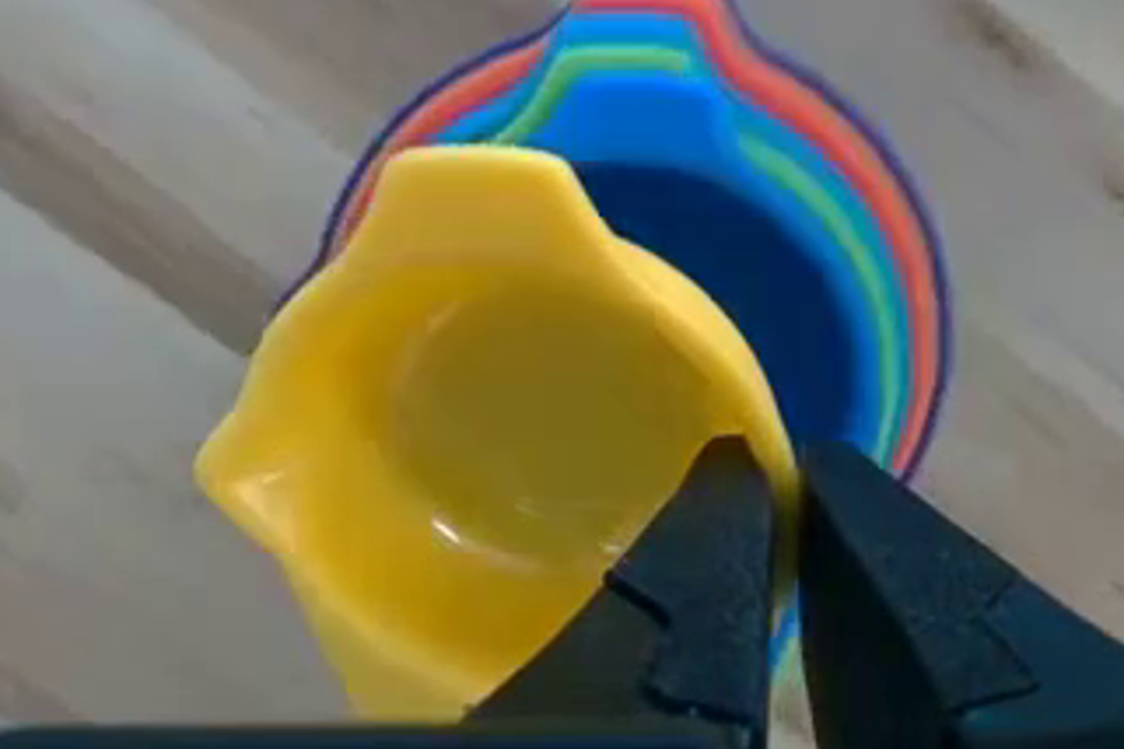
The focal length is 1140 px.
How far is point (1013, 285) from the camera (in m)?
0.20
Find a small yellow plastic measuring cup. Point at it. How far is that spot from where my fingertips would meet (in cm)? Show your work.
Where the fingertips would meet: pixel (787, 481), depth ≈ 10.9 cm
Small yellow plastic measuring cup: pixel (502, 372), depth ≈ 12.0 cm
Forward = object depth - fingertip depth = 12.0 - 10.9 = 1.1 cm
Right of the fingertips ≈ -2.9 cm
Down from the fingertips ≈ -1.0 cm
Straight-line distance = sqrt(forward^2 + right^2 + down^2) = sqrt(1.1^2 + (-2.9)^2 + (-1.0)^2) = 3.3 cm
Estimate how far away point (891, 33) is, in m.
0.19
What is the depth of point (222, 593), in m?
0.22
